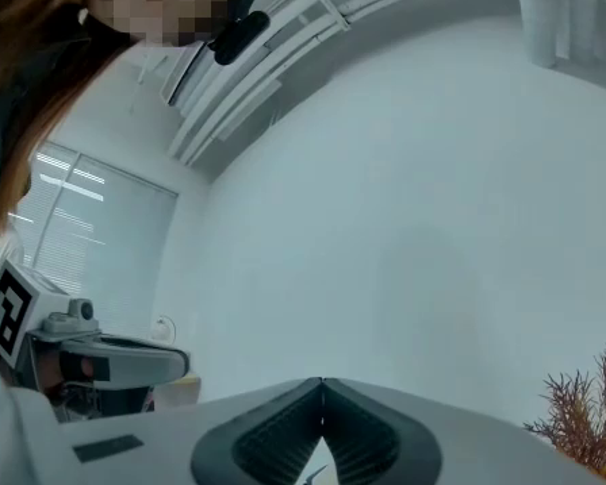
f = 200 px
- the surface at x=287, y=107 rearward offset from the surface at x=432, y=326: 1160 mm
- the surface at x=261, y=164 rearward offset from the surface at x=479, y=235: 1032 mm
- the surface at x=415, y=219 rearward offset from the surface at x=488, y=319: 224 mm
- depth reading for the surface at x=173, y=199: 1943 mm
- measured distance the surface at x=287, y=107 to the surface at x=432, y=326: 1826 mm
